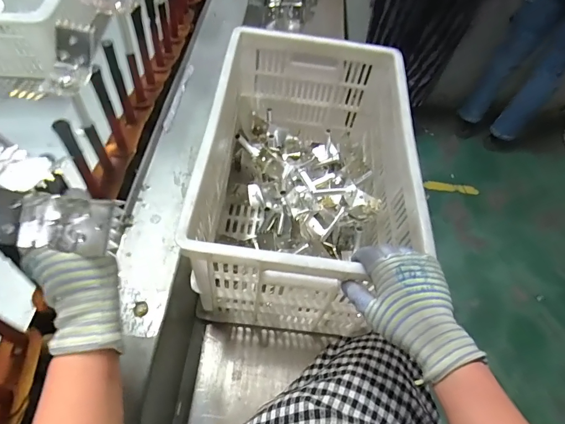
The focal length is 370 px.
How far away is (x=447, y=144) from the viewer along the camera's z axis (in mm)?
1699

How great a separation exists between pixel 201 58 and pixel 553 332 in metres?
1.462

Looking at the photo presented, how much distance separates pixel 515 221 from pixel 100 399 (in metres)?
1.695

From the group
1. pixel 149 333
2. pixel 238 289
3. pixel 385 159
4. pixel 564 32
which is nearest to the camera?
pixel 149 333

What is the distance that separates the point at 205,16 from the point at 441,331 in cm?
77.0

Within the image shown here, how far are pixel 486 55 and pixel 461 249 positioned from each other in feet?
2.579

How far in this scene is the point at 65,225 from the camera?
0.320 meters

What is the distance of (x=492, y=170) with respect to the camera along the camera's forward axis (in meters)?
1.662

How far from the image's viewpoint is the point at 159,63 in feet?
2.284

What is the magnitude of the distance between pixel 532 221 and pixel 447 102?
773 mm

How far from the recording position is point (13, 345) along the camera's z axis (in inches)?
15.89

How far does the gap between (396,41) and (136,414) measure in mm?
1378

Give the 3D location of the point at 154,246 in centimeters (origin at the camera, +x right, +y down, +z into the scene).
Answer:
(-17.9, 4.8, 52.3)

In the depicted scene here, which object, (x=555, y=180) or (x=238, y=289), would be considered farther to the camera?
(x=555, y=180)

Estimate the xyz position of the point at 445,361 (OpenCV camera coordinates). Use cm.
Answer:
(15.2, 13.9, 34.9)

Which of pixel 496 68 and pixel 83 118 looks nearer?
pixel 83 118

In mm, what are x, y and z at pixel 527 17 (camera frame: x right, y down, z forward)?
(834, -663, 1276)

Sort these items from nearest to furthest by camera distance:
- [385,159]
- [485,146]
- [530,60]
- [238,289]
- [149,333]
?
[149,333]
[238,289]
[385,159]
[530,60]
[485,146]

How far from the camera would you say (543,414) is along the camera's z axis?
1.327 meters

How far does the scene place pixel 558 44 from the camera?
1.300 meters

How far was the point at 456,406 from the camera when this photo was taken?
1.105ft

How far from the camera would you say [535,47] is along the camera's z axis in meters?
1.340

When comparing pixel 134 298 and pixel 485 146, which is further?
pixel 485 146
